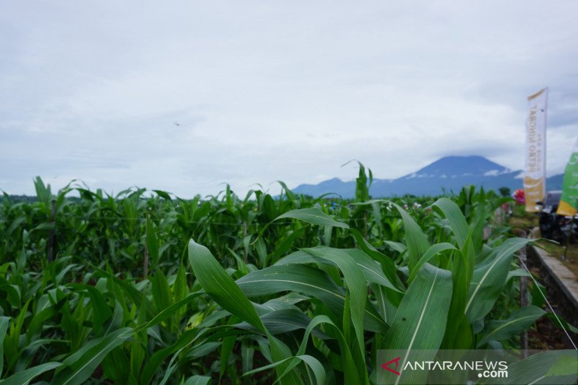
What gripper opening do I need for the broad green leaf located at (305, 286)? Reply in plain English.
Answer: In reality, the broad green leaf located at (305, 286) is 0.3 ft wide.
So how far is the broad green leaf located at (305, 286) from the pole located at (524, 300)? Reply in plain English.
Answer: distance from the broad green leaf located at (305, 286) to the pole located at (524, 300) is roughly 6.4 ft
Between the pole located at (524, 300) and the broad green leaf located at (305, 286), which is nearer the lens? Reply in plain English.
Answer: Measured from the camera, the closer of the broad green leaf located at (305, 286) and the pole located at (524, 300) is the broad green leaf.
